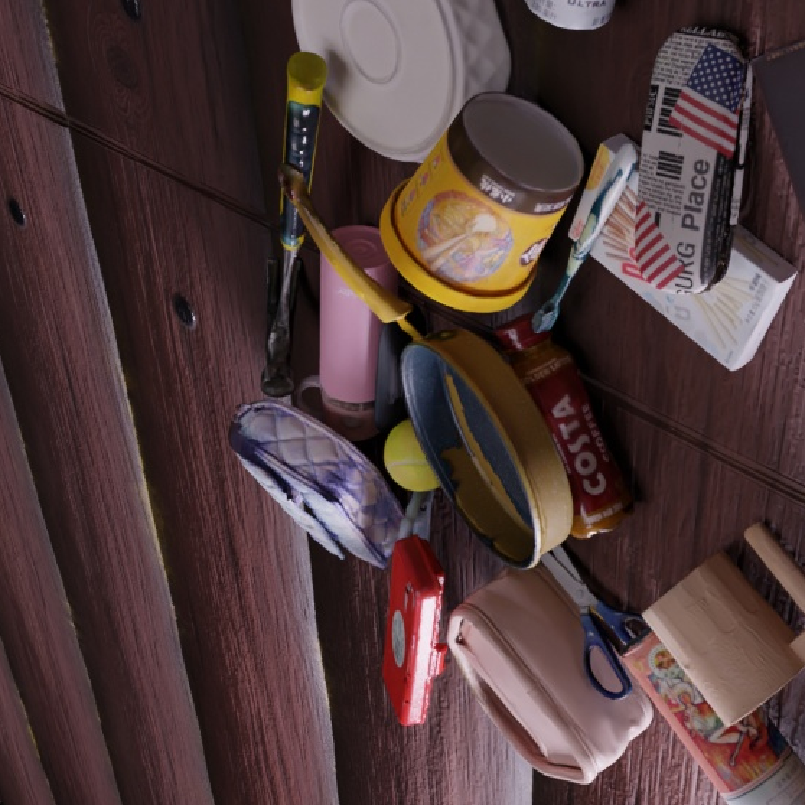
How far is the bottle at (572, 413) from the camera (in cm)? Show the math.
Edges: (526, 314), (608, 532)
Actual span: about 17.9 cm
Span in the image = sqrt((608 - 526)^2 + (532 - 314)^2) = 233 px
Focal length: about 1320 px
Depth = focal length * actual span / span in the image = 1320 * 17.9 / 233 = 101.4 cm
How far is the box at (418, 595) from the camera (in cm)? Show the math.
Edges: (425, 491), (410, 726)
Actual span: about 21.9 cm
Span in the image = sqrt((425 - 410)^2 + (726 - 491)^2) = 235 px
Depth = focal length * actual span / span in the image = 1320 * 21.9 / 235 = 123.0 cm
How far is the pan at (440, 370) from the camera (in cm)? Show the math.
Edges: (297, 173), (484, 542)
Actual span: about 31.6 cm
Span in the image = sqrt((484 - 297)^2 + (542 - 173)^2) = 414 px
Depth = focal length * actual span / span in the image = 1320 * 31.6 / 414 = 100.8 cm
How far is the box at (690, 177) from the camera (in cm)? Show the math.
Edges: (709, 28), (677, 294)
Actual span: about 16.5 cm
Span in the image = sqrt((709 - 677)^2 + (294 - 28)^2) = 268 px
Depth = focal length * actual span / span in the image = 1320 * 16.5 / 268 = 81.3 cm
